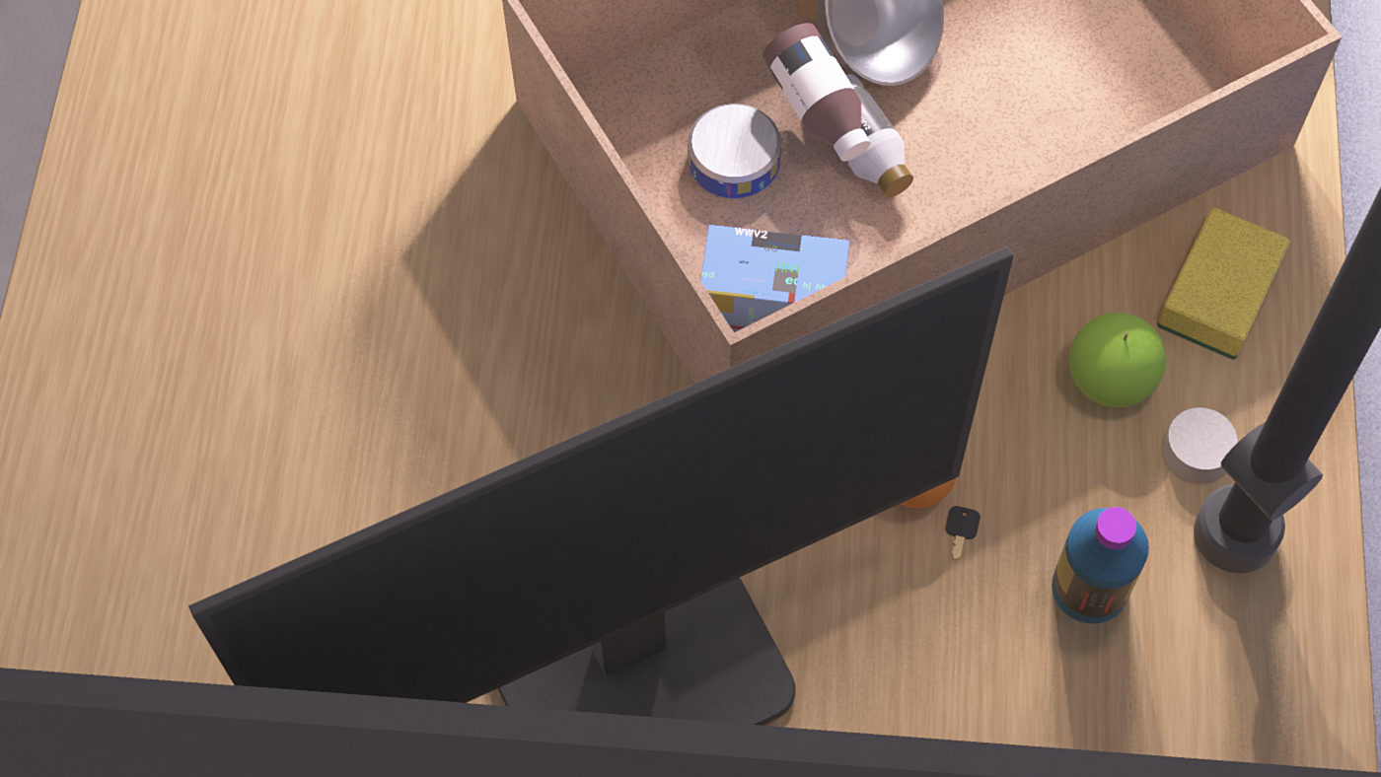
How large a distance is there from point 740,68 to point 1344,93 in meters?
1.07

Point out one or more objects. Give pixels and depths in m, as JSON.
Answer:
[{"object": "monitor", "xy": [634, 532], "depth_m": 1.503}, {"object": "cap", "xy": [1199, 444], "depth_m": 1.831}]

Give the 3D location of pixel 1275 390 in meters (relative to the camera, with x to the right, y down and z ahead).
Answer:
(0.509, 0.002, 1.883)

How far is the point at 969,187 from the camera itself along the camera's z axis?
1.98 m

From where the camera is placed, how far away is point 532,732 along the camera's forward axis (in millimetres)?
1265

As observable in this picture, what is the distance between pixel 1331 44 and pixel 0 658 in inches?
48.38

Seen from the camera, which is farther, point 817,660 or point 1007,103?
point 1007,103

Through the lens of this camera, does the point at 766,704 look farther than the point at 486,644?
Yes

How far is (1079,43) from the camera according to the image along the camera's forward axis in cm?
204.5

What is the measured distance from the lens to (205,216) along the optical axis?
197.2 centimetres

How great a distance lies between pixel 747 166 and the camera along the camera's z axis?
194.6cm

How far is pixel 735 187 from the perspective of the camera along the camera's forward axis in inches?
76.79

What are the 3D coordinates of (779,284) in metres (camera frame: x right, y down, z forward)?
(0.076, -0.089, 1.848)

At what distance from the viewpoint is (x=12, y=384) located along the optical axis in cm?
189.7

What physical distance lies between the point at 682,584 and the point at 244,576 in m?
0.41

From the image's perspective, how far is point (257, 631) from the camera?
1.36m

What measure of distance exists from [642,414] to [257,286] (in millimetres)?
694

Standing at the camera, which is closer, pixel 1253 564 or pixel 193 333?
pixel 1253 564
